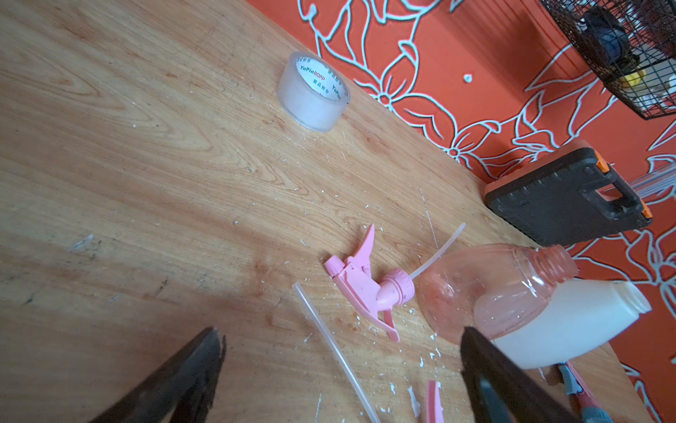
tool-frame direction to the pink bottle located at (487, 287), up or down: down
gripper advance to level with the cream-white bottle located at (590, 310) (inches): 3.7
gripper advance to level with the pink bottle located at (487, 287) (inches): 3.8
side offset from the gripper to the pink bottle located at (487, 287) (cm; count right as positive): +13.1
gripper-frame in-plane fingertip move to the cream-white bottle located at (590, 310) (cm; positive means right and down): (+23.5, +9.7)
